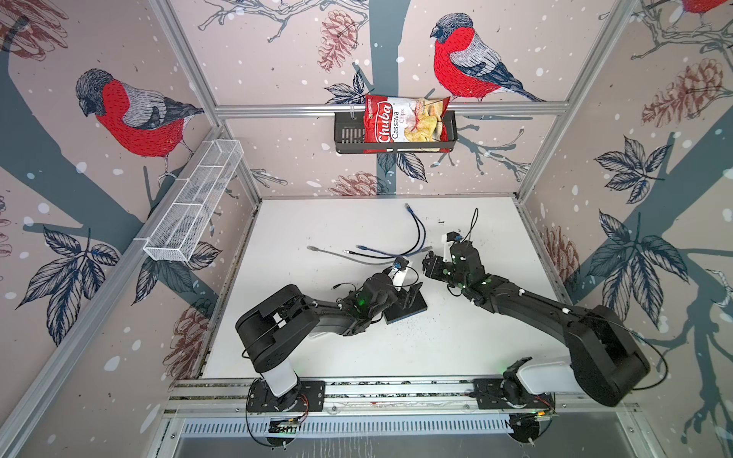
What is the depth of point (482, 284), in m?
0.656
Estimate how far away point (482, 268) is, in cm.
69.1
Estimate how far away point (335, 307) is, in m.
0.619
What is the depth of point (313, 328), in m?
0.535
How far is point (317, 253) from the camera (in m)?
1.061
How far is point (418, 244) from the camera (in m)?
1.079
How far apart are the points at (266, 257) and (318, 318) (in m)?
0.646
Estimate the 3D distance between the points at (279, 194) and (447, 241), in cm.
82.0
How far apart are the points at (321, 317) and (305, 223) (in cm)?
67.6
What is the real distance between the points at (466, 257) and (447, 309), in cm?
31.8
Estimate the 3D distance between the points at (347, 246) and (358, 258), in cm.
6.9
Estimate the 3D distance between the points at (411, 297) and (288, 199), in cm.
76.9
